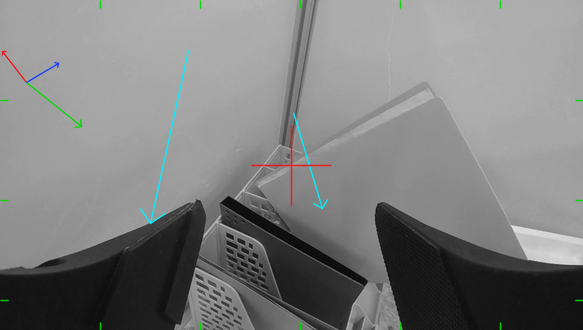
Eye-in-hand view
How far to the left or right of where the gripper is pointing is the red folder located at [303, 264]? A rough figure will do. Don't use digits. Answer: right seventeen millimetres
